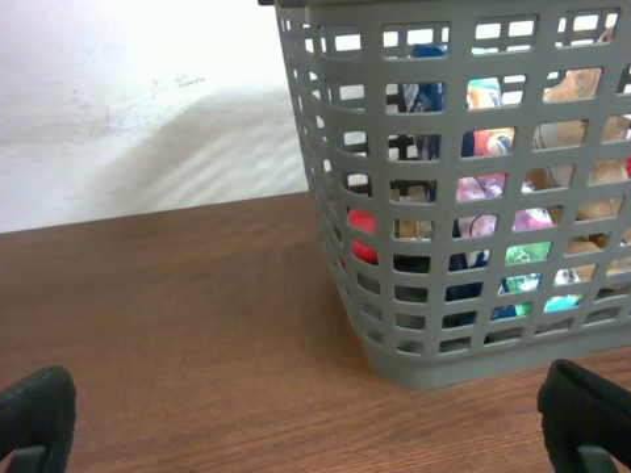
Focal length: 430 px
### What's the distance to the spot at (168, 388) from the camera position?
approx. 32.6cm

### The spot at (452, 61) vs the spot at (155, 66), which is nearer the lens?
the spot at (452, 61)

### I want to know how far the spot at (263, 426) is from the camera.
approx. 28.9cm

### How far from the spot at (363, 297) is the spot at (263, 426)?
approx. 11.3cm

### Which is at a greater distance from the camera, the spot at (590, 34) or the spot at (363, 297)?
the spot at (590, 34)

